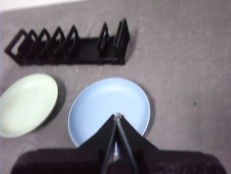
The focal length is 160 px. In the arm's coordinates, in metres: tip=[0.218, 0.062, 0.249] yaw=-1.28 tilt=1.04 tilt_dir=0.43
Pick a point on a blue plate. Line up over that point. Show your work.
Blue plate: at (108, 105)
Going straight down, the gripper lands at: (143, 172)
Error right in the image: about -0.077 m
Error up in the image: about 0.157 m
Image right, in the arm's axes = (cos(yaw), sin(yaw)) = (cos(-1.28), sin(-1.28)) = (0.287, -0.958)
Image up, in the arm's axes = (-sin(yaw), cos(yaw)) = (0.958, 0.287)
Move = error right * image right + error up * image up = -0.077 * (0.287, -0.958) + 0.157 * (0.958, 0.287) = (0.128, 0.119) m
Target = tip + move = (0.218, 0.062) + (0.128, 0.119) = (0.346, 0.181) m
Length of the move = sqrt(0.128^2 + 0.119^2) = 0.175 m
Lined up already (within 0.02 m)? 0.175 >= 0.02, so no
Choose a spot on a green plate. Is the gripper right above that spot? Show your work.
Green plate: at (26, 103)
Going straight down, the gripper lands at: (143, 172)
Error right in the image: about -0.329 m
Error up in the image: about 0.190 m
Image right, in the arm's axes = (cos(yaw), sin(yaw)) = (cos(-1.28), sin(-1.28)) = (0.287, -0.958)
Image up, in the arm's axes = (-sin(yaw), cos(yaw)) = (0.958, 0.287)
Move = error right * image right + error up * image up = -0.329 * (0.287, -0.958) + 0.190 * (0.958, 0.287) = (0.088, 0.370) m
Target = tip + move = (0.218, 0.062) + (0.088, 0.370) = (0.306, 0.432) m
Length of the move = sqrt(0.088^2 + 0.370^2) = 0.380 m
Lined up (within 0.02 m)? 0.380 >= 0.02, so no
